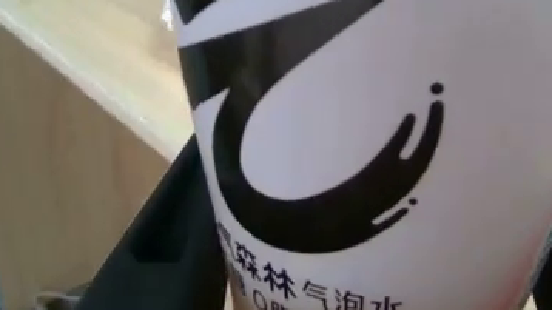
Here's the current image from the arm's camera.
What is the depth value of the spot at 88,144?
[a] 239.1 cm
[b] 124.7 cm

b

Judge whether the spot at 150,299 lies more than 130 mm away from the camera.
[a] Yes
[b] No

b

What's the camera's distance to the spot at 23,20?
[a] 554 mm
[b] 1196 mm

a

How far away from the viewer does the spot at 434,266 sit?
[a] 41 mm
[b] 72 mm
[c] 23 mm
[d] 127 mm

b

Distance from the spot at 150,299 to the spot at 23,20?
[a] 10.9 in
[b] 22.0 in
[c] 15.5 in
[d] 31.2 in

b

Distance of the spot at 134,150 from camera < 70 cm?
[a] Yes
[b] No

b

